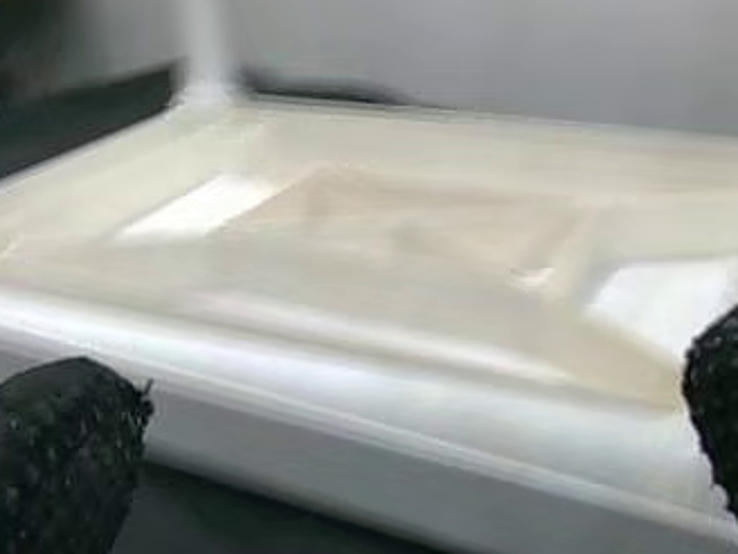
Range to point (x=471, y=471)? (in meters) 0.261
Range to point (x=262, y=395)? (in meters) 0.295
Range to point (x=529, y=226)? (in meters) 0.441
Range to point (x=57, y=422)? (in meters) 0.079
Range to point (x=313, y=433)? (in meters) 0.280
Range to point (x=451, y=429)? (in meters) 0.272
